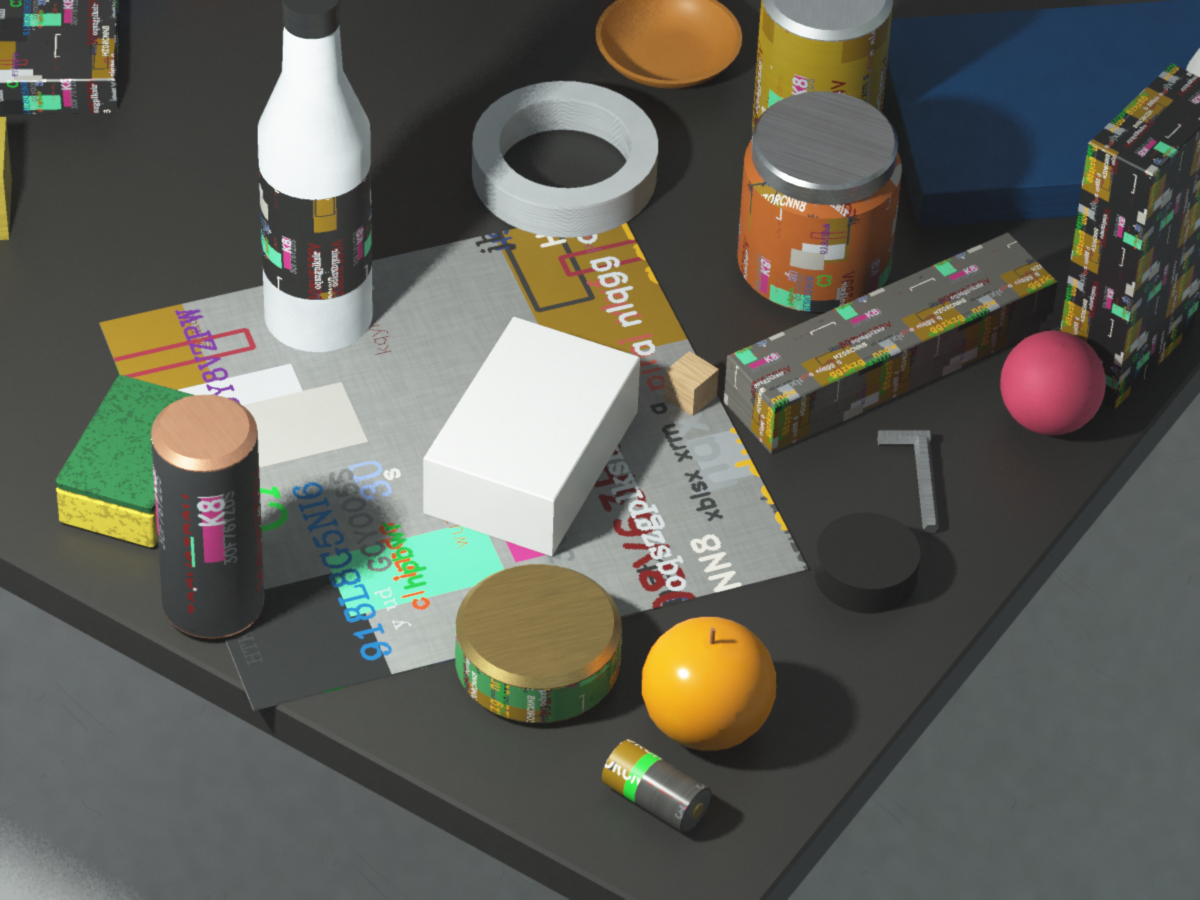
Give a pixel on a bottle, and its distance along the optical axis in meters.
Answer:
(315, 189), 2.319 meters

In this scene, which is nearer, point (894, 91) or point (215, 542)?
point (215, 542)

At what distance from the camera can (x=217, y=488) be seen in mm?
2175

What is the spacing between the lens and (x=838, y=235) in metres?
2.393

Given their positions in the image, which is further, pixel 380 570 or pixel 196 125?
pixel 196 125

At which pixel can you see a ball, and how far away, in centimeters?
(1052, 383), 234.1 centimeters

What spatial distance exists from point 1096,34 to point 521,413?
0.476m

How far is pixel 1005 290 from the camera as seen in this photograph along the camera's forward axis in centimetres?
240.6

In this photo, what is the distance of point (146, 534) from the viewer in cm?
229.5

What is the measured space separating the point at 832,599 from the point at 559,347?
206mm

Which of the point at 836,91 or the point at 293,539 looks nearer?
the point at 293,539

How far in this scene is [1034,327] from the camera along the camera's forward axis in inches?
95.65

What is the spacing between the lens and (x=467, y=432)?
7.571 ft

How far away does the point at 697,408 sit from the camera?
2.382 metres

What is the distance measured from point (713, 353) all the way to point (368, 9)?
0.348m

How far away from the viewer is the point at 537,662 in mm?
2210

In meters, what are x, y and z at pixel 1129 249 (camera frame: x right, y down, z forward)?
(0.280, -0.106, 2.313)

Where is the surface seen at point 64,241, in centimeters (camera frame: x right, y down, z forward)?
(-30.2, -11.8, 246.5)

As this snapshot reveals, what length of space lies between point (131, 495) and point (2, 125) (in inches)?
11.21
